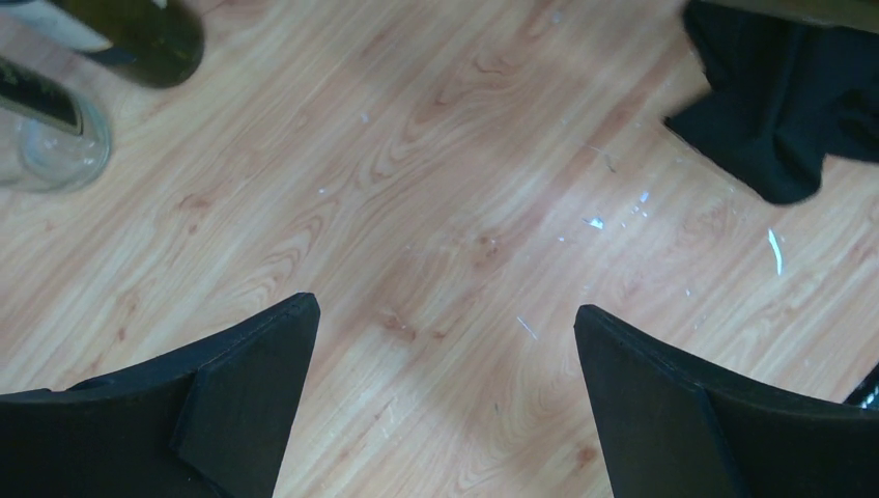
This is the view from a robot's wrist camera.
Query: Would cropping away the left half of the photo leave the bottle at (53, 125) in it?
Result: no
Query: Viewed in portrait after a clockwise quarter-turn, does the black cloth at (789, 111) lie toward the top or bottom?
Result: bottom
